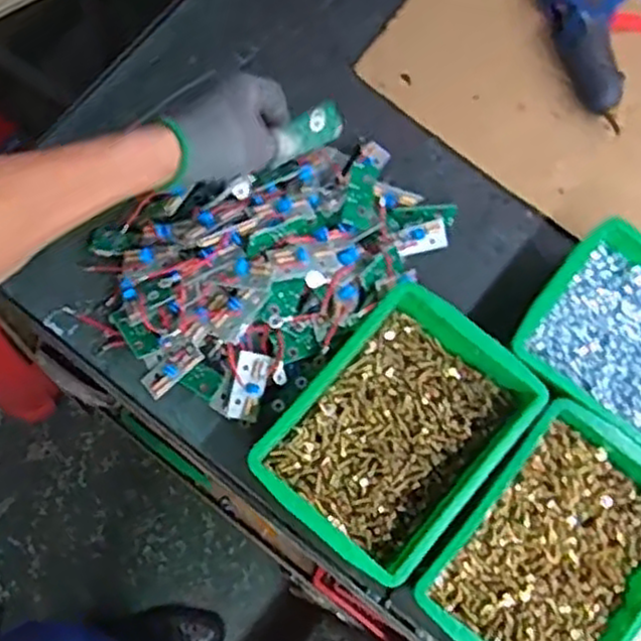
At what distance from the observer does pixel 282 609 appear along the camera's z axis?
4.493 feet

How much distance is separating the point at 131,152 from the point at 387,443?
38.1 cm

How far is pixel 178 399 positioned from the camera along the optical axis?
0.751 meters

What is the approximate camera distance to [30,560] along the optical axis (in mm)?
1355

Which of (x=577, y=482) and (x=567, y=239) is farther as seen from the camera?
(x=567, y=239)

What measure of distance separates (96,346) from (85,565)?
0.789 metres

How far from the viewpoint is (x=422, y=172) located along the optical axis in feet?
2.823

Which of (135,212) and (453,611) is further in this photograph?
(135,212)

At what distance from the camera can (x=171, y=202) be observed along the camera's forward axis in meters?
0.774

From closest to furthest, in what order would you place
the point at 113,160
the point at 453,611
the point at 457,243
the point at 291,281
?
the point at 113,160
the point at 453,611
the point at 291,281
the point at 457,243

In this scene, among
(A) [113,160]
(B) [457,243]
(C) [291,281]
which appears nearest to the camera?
(A) [113,160]

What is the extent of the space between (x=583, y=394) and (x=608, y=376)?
0.046 m

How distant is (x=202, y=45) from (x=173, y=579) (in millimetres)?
963

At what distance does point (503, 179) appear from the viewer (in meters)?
0.847

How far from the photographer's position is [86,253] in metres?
0.779

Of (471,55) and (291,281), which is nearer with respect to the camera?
(291,281)

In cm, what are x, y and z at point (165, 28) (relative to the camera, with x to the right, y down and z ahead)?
(-17.8, -32.9, 86.8)

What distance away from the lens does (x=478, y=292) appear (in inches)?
31.98

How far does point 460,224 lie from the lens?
825 millimetres

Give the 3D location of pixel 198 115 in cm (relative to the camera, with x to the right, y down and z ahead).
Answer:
(-9.1, -15.0, 55.9)

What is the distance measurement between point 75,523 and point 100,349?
30.83 inches

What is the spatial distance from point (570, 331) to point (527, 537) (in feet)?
0.690

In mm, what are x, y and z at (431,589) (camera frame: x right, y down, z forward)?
(103, 248, 667)
